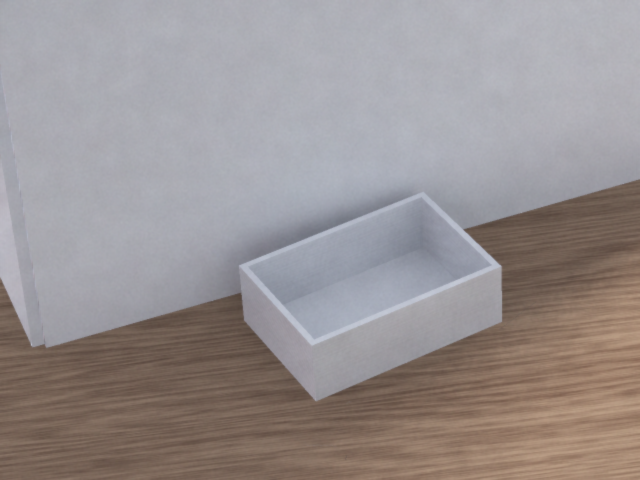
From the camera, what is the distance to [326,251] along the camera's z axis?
4.432 feet

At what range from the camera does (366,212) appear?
4.495 feet

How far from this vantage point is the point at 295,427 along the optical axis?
1283mm

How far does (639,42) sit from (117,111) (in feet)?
0.971

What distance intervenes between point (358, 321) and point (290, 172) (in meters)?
0.097

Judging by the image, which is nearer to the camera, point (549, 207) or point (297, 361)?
point (297, 361)

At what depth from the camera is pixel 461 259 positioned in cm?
134.8

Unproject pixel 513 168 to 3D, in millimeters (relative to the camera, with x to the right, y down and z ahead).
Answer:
(107, -39, 1390)

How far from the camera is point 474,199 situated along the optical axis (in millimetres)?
1393

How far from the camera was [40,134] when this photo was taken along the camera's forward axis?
4.141ft

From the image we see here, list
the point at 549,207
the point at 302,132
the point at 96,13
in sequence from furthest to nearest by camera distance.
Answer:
the point at 549,207 > the point at 302,132 > the point at 96,13

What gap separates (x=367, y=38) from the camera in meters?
1.302

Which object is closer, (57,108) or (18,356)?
(57,108)

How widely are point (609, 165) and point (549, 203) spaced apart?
40 millimetres

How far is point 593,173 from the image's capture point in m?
1.414

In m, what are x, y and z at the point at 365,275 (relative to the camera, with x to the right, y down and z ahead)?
(0.025, 0.019, 1.371)

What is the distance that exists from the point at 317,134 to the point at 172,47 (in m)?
0.106
